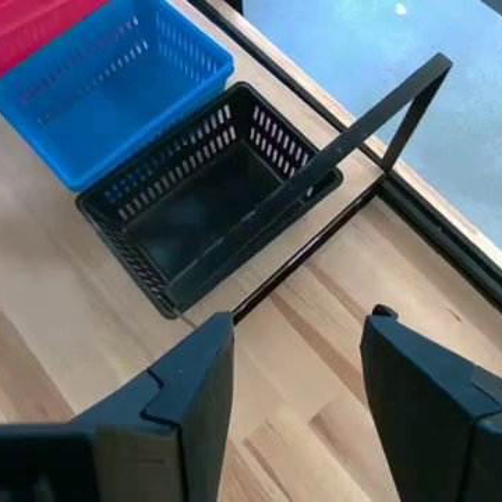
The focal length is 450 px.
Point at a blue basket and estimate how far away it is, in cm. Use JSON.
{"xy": [133, 69], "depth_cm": 41.3}
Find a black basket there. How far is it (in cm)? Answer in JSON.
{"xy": [186, 193], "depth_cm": 37.4}
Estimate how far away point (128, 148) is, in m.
0.317
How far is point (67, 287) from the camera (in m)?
0.390
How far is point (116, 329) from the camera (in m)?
0.379
